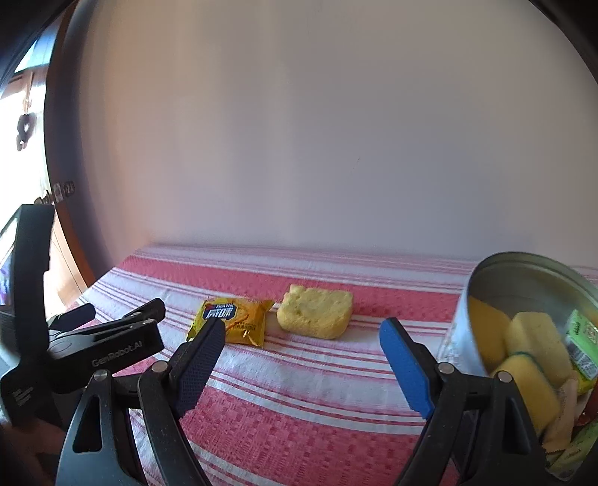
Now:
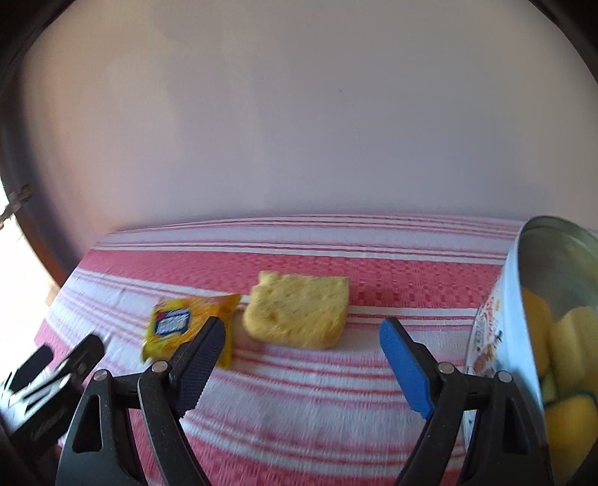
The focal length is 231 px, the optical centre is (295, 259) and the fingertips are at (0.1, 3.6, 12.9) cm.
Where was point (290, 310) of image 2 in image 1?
[311, 309]
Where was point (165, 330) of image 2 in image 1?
[213, 316]
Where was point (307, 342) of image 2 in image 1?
[320, 330]
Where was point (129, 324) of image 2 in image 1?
[173, 315]
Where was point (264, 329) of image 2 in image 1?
[291, 319]
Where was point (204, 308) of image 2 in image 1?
[247, 304]
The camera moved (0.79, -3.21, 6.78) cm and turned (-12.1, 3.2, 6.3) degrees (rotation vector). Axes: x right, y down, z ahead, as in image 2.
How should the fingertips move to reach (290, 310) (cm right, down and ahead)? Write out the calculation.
Match in image 1: (311, 309)
Lens distortion: small
Without the rotation = (311, 309) rotated by (12.1, -3.2, -6.3) degrees = (300, 258)
Disparity in y = 258 - 310 = -52 px
Pixels from centre = 258 - 259 = -1 px
Depth = (focal length * move down - pixels from centre * move ahead) / disparity = (231 * (-3.21) - (-1) * 6.78) / (-52) = (-741.51 - (-6.78)) / (-52) = -734.73 / (-52) = 14.1 cm
Right of the camera = (x - centre x) * depth / focal length = (290 - 295) * 14.1 / 231 = -0.3 cm
Down from the camera = (y - centre y) * depth / focal length = (310 - 259) * 14.1 / 231 = 3.1 cm
Offset = (right, down, depth) - fingertips = (-0.3, 3.1, 14.1) - (0.1, 3.6, 12.9) = (-0.4, -0.5, 1.2) cm
Would the fingertips close on that exact spot? maybe
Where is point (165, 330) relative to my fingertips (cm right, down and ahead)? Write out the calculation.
Match in image 1: (213, 316)
Lens distortion: too large to triangulate
Depth by eye ≈ 14.7 cm
Right of the camera ≈ -9.7 cm
Down from the camera ≈ 5.3 cm
Offset = (right, down, depth) - fingertips = (-9.7, 5.3, 14.7) - (0.1, 3.6, 12.9) = (-9.8, 1.7, 1.8) cm
Would the fingertips close on that exact spot? no
